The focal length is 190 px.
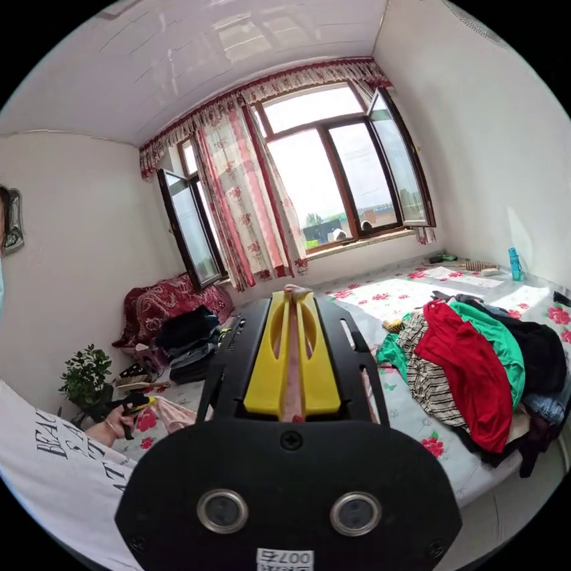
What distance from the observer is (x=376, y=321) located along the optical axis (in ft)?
3.567

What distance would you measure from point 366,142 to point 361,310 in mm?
2127

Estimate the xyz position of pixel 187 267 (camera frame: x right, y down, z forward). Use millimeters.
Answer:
(-1074, -205, 1895)

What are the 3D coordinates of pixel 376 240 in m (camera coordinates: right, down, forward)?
(0.996, -0.505, 1.905)

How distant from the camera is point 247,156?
5.911ft

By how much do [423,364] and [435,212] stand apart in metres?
2.038

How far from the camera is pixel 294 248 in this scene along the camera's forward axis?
1.962 metres

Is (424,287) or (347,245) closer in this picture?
(424,287)

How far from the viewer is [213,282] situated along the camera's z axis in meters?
2.295

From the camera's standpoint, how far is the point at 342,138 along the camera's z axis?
1896mm

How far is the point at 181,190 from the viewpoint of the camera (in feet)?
6.774

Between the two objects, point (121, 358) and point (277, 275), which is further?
point (277, 275)

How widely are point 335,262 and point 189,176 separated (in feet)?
7.516

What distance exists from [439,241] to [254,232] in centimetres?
217.1

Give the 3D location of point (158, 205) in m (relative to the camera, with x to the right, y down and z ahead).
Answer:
(-1.795, -1.162, 2.189)

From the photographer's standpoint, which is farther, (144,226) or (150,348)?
(144,226)

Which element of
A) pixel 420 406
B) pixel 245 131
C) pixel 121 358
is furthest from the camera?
pixel 245 131

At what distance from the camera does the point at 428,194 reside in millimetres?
1300

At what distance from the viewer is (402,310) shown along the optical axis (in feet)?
3.565

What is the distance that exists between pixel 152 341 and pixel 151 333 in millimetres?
69

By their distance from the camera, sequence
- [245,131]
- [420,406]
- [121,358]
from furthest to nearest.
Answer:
[245,131]
[121,358]
[420,406]

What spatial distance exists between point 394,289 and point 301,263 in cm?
98.9

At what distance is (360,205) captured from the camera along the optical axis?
6.854 ft
